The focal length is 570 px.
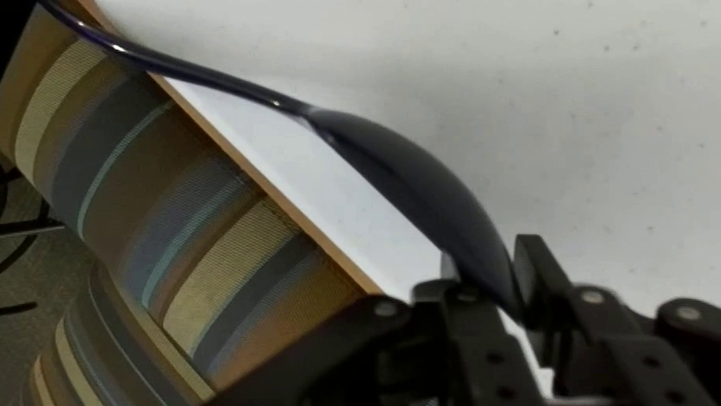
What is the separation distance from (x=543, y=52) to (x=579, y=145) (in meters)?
0.031

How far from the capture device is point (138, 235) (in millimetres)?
305

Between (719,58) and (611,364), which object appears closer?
(611,364)

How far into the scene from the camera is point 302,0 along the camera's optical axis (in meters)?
0.196

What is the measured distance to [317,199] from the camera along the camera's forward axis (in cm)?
20.8

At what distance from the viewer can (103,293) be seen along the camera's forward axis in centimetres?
59.5

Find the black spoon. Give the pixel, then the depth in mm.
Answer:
(403, 167), 153 mm

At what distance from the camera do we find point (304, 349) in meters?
0.107

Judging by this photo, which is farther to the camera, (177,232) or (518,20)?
(177,232)

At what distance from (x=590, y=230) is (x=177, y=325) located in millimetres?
222

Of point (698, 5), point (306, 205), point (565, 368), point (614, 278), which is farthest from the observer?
point (306, 205)

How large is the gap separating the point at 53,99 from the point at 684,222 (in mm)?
304

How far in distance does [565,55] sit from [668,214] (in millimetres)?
58

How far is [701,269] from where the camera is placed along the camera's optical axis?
16.9 cm

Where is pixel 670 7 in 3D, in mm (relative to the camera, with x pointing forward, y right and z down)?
(158, 88, -55)

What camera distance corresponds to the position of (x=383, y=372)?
4.61 inches

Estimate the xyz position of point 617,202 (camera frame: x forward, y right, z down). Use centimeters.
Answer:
(17.4, 8.0, 0.0)

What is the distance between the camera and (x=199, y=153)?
0.292m
